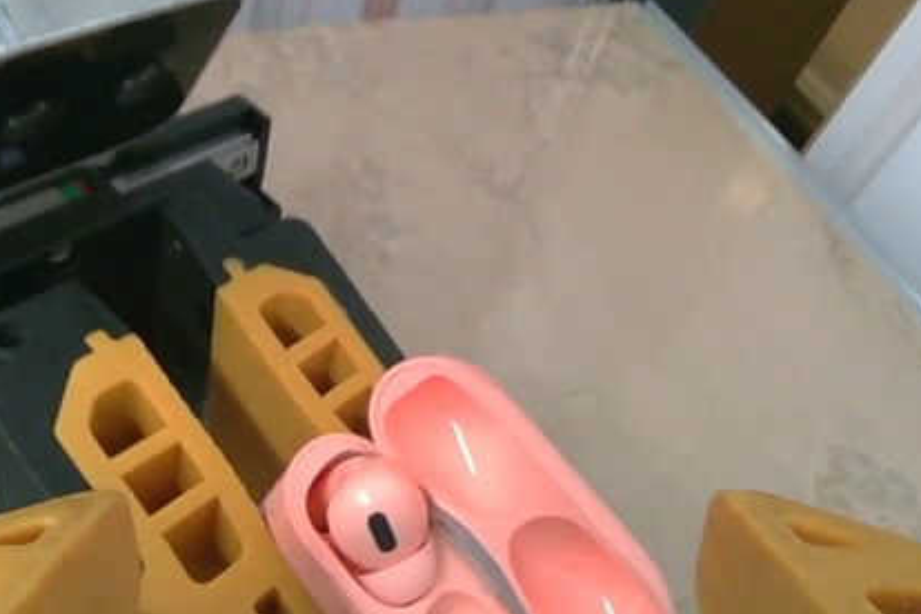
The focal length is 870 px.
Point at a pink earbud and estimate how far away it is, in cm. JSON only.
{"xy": [370, 510], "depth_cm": 13.0}
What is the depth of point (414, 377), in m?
0.14
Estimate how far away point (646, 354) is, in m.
0.55
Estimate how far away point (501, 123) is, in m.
0.67
